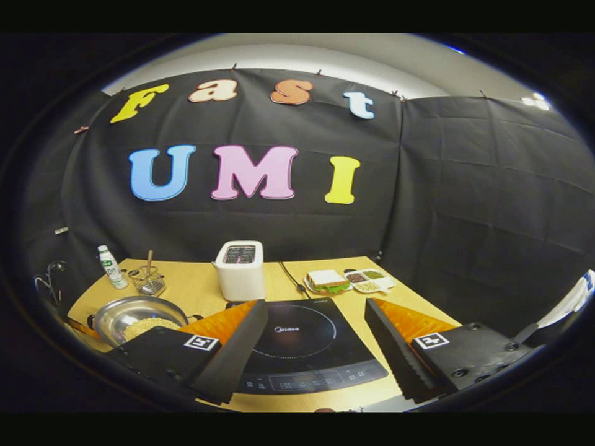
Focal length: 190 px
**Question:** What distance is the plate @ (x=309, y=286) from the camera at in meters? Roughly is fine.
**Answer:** Around 0.57 m.

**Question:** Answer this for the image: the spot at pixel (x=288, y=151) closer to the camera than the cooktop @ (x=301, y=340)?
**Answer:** No.

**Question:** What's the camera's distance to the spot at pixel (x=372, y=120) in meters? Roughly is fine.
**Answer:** Around 0.87 m.

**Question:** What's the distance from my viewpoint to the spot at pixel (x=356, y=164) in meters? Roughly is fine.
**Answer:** Around 0.92 m.

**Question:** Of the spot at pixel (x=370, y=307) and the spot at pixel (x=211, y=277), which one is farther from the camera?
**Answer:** The spot at pixel (x=211, y=277).

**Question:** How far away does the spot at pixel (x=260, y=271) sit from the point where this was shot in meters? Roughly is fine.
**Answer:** Around 0.45 m.

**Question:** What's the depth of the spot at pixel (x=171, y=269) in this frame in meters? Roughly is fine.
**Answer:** Around 0.68 m.

